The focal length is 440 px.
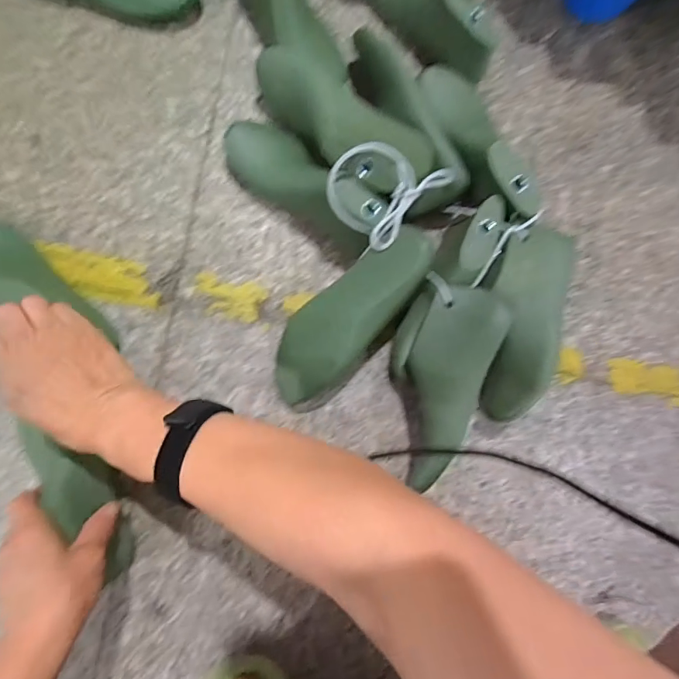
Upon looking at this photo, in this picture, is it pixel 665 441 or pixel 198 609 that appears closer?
pixel 198 609

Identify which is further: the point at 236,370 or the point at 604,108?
the point at 604,108

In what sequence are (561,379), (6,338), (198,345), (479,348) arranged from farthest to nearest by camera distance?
(561,379)
(198,345)
(479,348)
(6,338)

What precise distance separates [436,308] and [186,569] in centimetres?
34.4

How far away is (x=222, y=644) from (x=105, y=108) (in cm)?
54.4

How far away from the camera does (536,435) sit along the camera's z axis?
488mm

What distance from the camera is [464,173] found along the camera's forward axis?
1.449 feet

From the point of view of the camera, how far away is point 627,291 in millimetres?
521

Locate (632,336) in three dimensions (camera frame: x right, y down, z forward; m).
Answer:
(0.341, -0.004, 0.515)

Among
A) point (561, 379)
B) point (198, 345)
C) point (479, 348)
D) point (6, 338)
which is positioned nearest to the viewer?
point (6, 338)

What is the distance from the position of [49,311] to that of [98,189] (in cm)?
18.1

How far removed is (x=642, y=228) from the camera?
52.9cm

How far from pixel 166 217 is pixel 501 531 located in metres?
0.48

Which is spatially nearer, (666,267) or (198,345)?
(198,345)

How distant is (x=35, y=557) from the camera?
302 mm

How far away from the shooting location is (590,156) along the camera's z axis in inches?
20.84

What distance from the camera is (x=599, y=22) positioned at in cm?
53.8

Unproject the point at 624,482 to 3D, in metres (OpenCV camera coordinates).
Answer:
(0.326, 0.164, 0.507)

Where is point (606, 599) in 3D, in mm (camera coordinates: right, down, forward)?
(294, 286, 487)

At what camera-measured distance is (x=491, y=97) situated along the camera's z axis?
0.52 meters

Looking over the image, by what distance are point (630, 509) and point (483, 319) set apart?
31.4 cm

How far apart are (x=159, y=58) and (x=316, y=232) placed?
0.25 meters

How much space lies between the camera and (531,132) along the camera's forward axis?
1.721 ft
